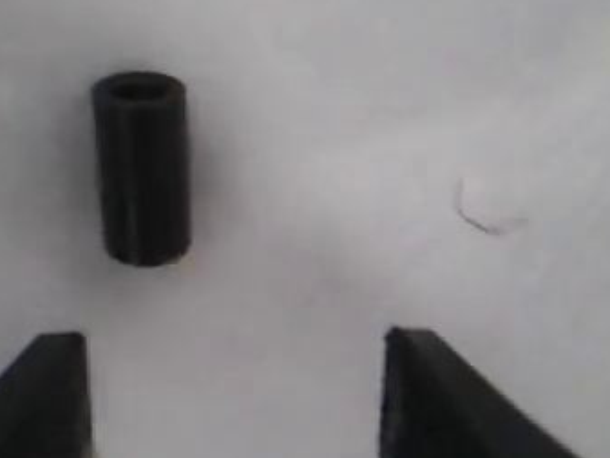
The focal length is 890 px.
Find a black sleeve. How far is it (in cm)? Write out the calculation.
Pixel: (143, 167)
Opposite edges: (136, 70), (152, 267)
Span in the image = sqrt((152 - 136)^2 + (267 - 70)^2) = 198 px
Physical span ≈ 4.0 cm
Distance = focal length * physical span / span in the image = 890 * 4.0 / 198 = 18.0 cm
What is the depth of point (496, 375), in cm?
24.6
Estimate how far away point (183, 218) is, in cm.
18.3
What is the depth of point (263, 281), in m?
0.214
